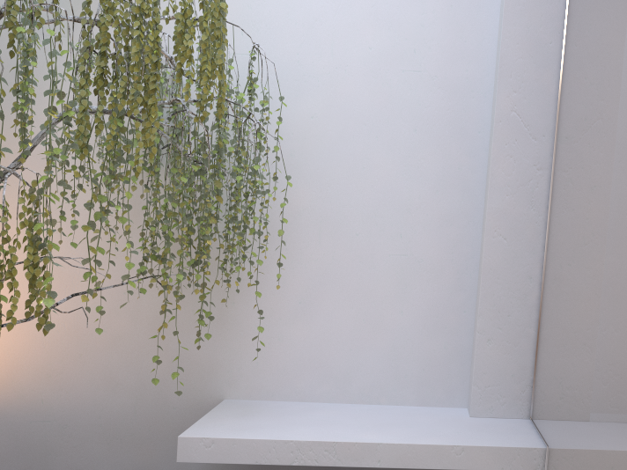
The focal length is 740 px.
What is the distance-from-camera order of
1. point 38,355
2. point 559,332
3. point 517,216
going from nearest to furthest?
1. point 559,332
2. point 517,216
3. point 38,355

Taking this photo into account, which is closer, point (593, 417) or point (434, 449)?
point (593, 417)

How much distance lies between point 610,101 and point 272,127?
5.91 ft

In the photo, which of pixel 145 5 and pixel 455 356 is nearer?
pixel 145 5

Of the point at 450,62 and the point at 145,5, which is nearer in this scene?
the point at 145,5

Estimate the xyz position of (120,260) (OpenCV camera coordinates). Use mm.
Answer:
(-858, 132, 3804)

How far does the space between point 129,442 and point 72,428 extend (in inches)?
10.3

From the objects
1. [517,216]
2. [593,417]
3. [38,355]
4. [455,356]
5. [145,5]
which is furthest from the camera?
[38,355]

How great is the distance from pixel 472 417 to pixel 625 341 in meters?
1.62

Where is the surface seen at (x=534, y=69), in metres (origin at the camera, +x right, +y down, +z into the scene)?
(0.98, -0.77, 3.36)

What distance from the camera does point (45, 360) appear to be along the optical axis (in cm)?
385

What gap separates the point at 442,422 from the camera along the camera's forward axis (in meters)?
3.29

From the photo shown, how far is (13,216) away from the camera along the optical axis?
3.87 metres

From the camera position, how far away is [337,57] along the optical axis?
367cm

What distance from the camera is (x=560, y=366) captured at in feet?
8.96

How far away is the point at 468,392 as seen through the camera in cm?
357

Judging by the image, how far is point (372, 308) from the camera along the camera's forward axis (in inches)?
143

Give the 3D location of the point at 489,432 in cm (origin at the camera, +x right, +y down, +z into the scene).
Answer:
(75, 86, 310)

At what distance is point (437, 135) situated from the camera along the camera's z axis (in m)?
3.60

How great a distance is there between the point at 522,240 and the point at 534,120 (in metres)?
0.56

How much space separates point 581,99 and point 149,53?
1517 millimetres

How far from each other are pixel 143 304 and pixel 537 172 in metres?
1.93

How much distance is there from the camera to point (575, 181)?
2.77 m
